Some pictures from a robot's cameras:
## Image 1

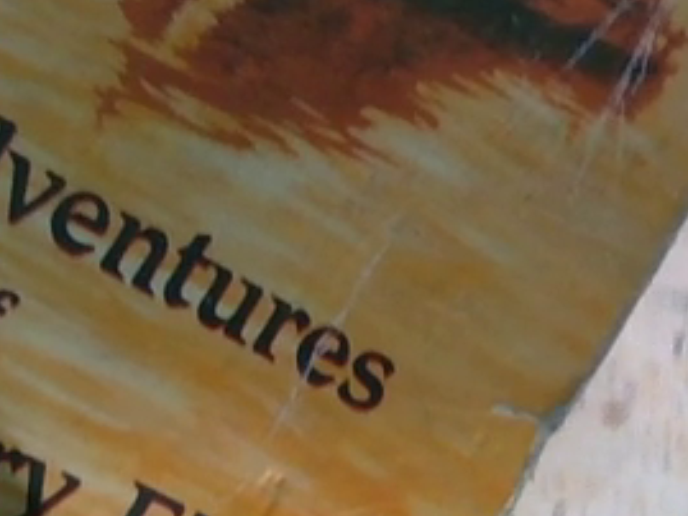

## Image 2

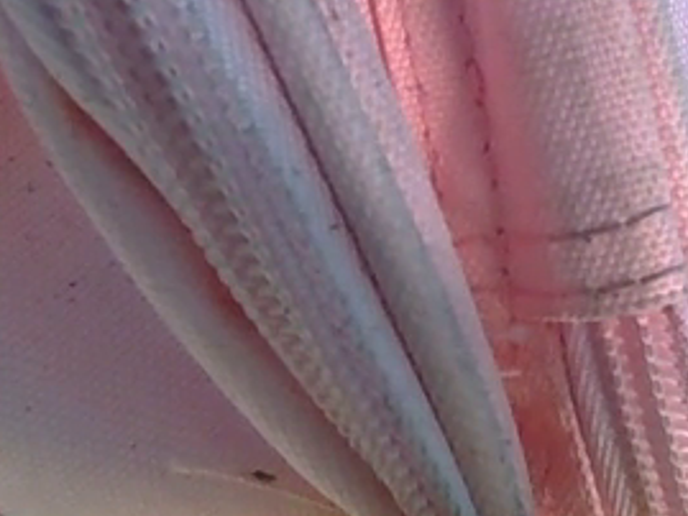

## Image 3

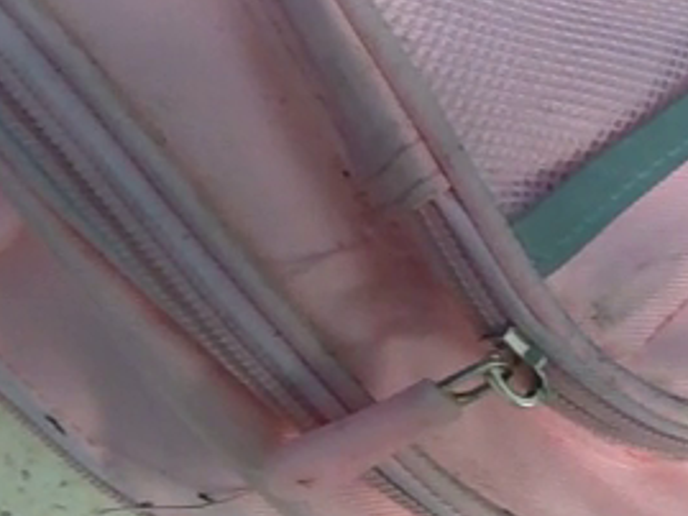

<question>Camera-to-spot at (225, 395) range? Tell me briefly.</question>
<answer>Close to 6.1 in.</answer>
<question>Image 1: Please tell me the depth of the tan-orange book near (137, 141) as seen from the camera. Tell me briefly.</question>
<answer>Around 3.6 in.</answer>
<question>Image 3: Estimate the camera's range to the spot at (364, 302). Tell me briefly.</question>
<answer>Roughly 5.9 in from the viewpoint.</answer>
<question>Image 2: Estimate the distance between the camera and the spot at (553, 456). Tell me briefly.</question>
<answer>Estimated at 4.0 in.</answer>
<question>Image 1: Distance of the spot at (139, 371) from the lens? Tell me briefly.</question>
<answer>I'd say 3.7 in.</answer>
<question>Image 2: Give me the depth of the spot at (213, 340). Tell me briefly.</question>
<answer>3.3 in.</answer>
